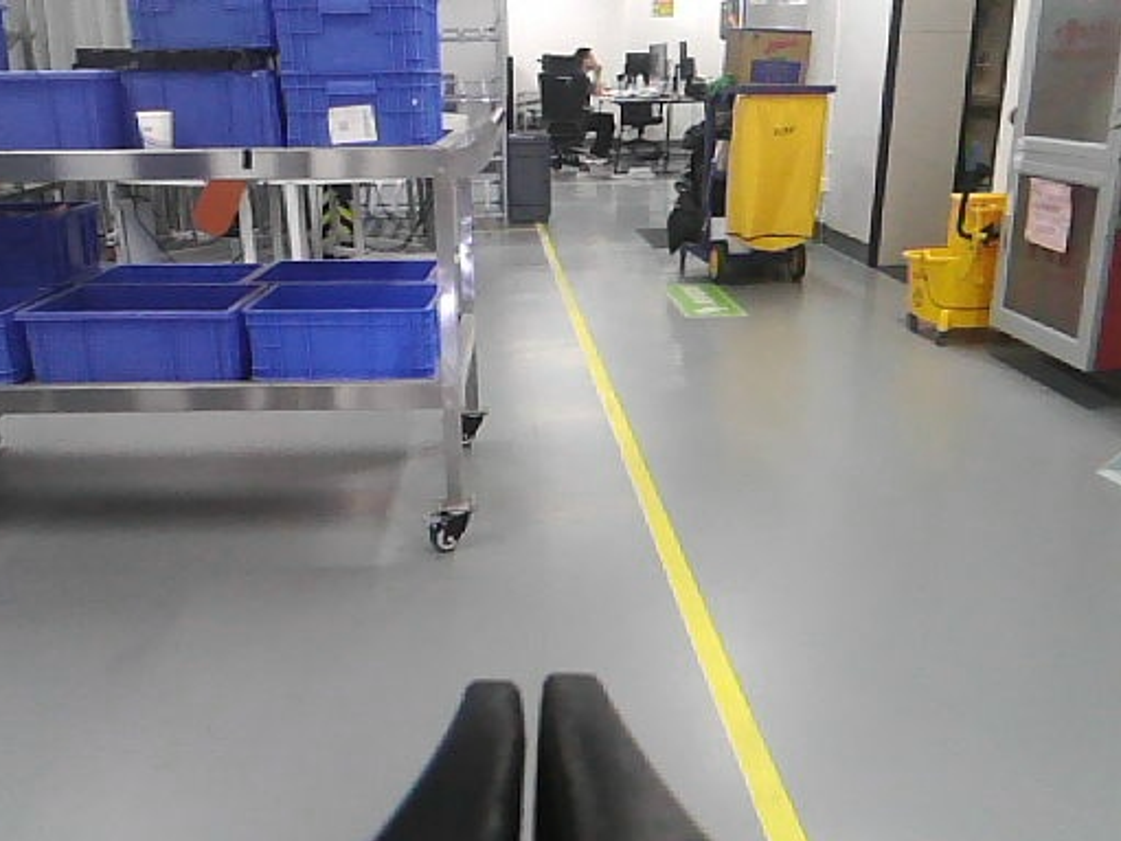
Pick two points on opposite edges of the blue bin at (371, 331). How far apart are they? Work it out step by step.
Real size ≈ 41.4 cm
Edge pixels: (248, 331), (439, 331)
Size in the image = 439 - 248 = 191 px
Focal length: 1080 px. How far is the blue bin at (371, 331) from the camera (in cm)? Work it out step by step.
Depth = focal length × real size / size in the image = 1080 × 41.4 / 191 = 234.1 cm
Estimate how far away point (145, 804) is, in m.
1.614
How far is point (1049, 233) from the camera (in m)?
3.568
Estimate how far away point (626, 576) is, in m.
2.304
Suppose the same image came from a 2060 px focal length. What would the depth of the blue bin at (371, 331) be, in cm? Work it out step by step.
Depth = focal length × real size / size in the image = 2060 × 41.4 / 191 = 446.5 cm
